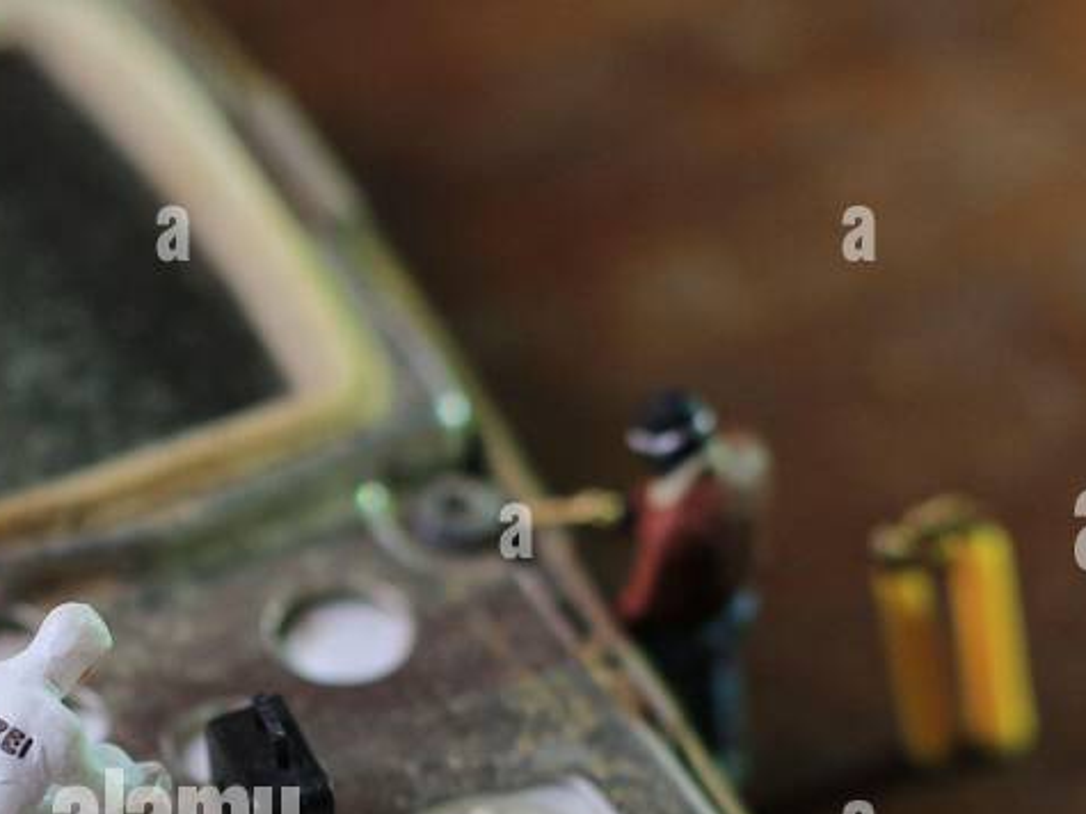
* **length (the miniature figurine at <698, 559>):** 1.7 cm
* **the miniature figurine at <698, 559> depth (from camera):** 24.6 cm
